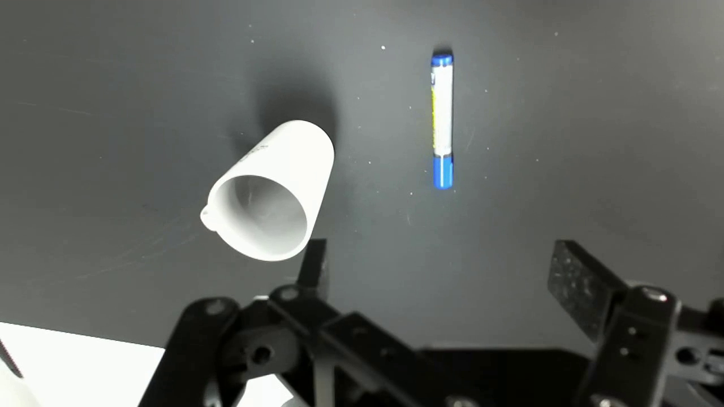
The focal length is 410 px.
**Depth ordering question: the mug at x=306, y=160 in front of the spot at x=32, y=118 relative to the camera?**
Yes.

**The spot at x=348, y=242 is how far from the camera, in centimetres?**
50 cm.

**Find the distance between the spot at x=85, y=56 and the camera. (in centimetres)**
42 cm.

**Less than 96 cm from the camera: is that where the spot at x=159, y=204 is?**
Yes.

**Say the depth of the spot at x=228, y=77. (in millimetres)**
406 mm.

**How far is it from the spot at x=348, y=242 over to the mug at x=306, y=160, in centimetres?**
17 cm.

